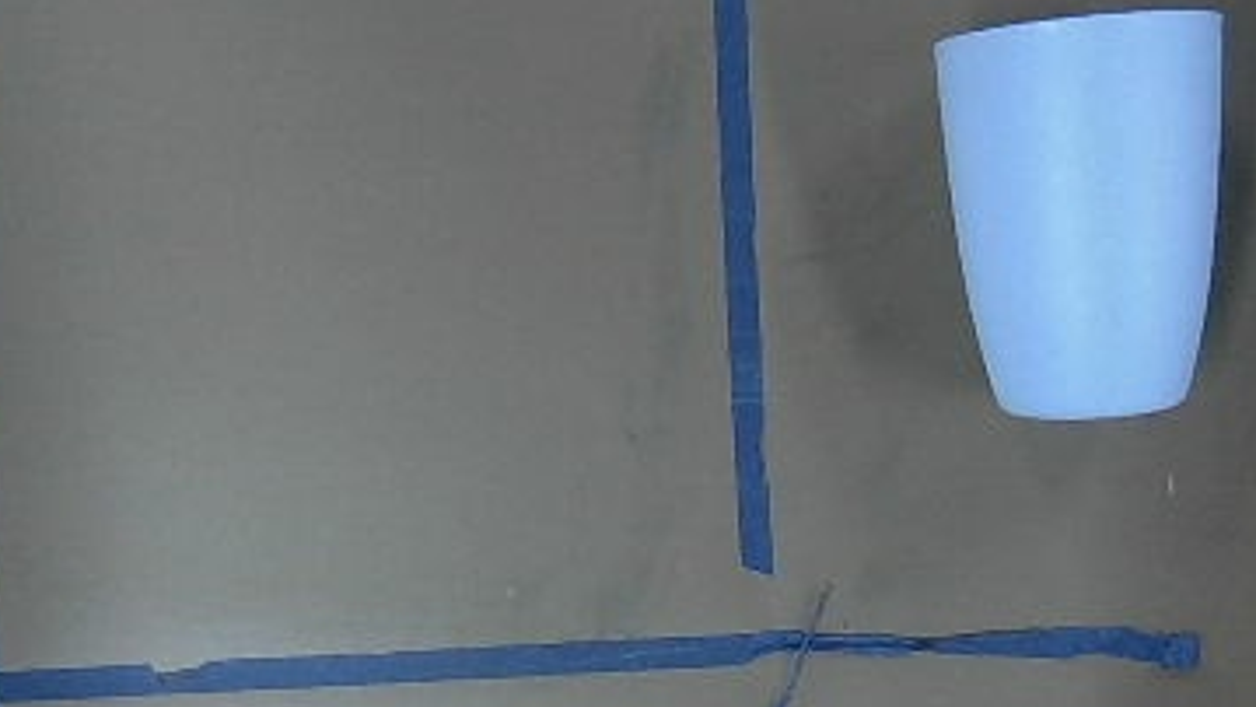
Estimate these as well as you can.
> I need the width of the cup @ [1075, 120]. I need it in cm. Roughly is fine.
7
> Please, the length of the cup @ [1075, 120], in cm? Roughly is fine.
11
